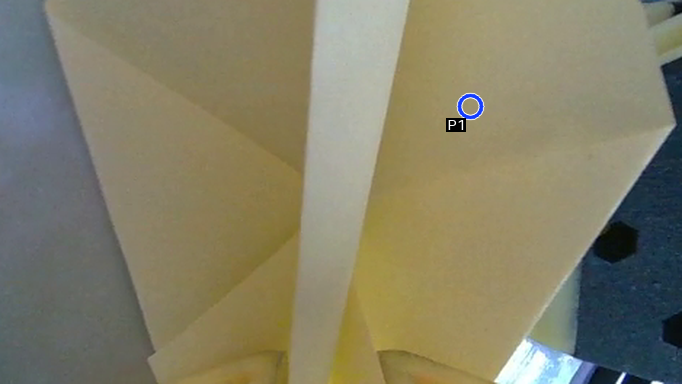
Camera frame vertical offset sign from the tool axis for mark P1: Up
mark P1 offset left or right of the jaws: 0.7 inches right
